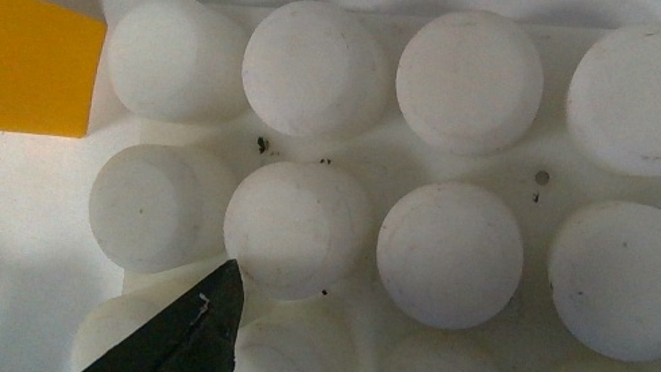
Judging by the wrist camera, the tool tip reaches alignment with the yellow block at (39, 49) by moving up.
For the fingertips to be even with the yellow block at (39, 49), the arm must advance 0.04 m.
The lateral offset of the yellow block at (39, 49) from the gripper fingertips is 0.09 m to the left.
